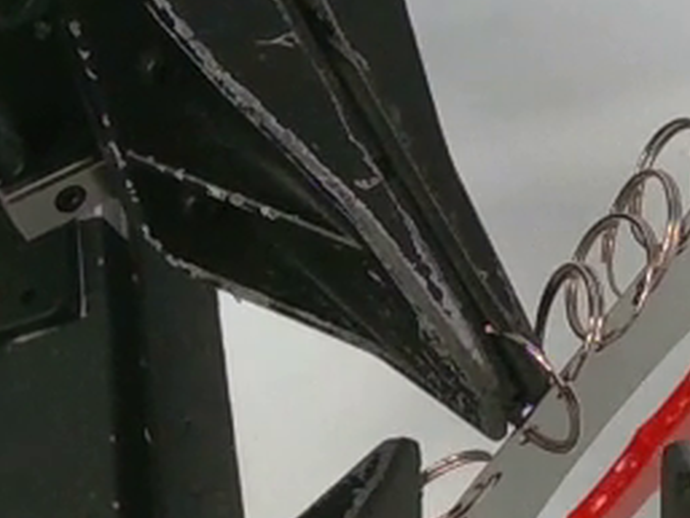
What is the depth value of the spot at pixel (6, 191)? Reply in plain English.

Roughly 20.1 cm.

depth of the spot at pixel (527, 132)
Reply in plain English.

It's 38.4 cm away.

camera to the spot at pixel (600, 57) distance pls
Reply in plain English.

It's roughly 39.0 cm from the lens.

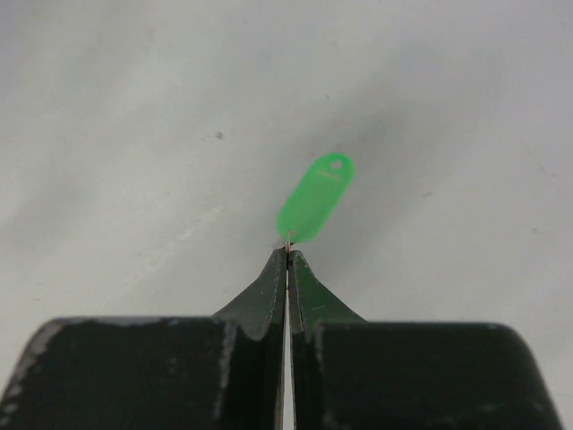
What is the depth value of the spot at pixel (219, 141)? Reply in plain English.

Roughly 21.2 cm.

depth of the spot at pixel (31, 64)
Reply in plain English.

It's 20.0 cm away.

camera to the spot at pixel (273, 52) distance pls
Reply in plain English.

It's roughly 21.1 cm from the lens.

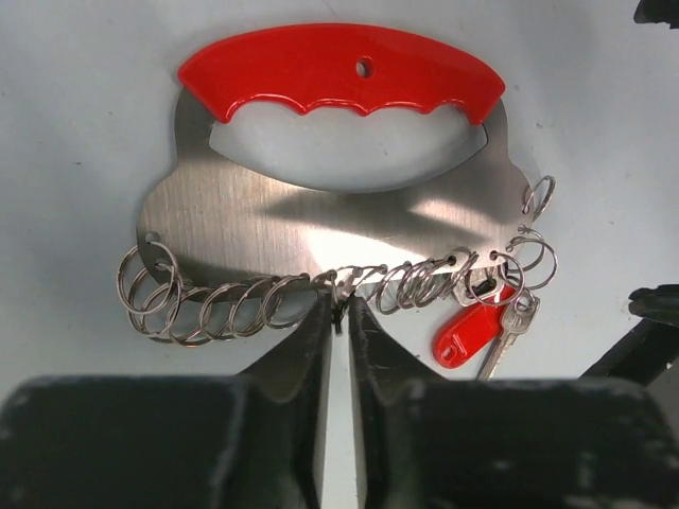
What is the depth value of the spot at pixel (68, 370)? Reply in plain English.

Roughly 12.9 cm.

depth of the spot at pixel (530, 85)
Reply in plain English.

It's 17.3 cm away.

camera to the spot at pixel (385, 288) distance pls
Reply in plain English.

It's roughly 16.3 cm from the lens.

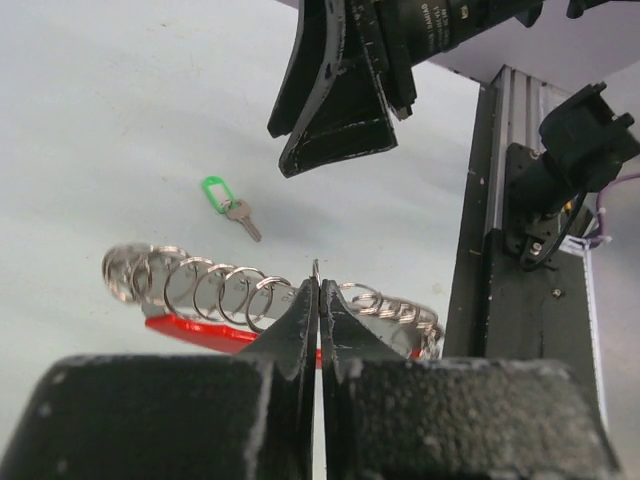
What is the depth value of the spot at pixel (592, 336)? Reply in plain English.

Roughly 41.4 cm.

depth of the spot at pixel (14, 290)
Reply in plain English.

It's 31.6 cm away.

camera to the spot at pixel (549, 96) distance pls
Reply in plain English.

It's roughly 66.6 cm from the lens.

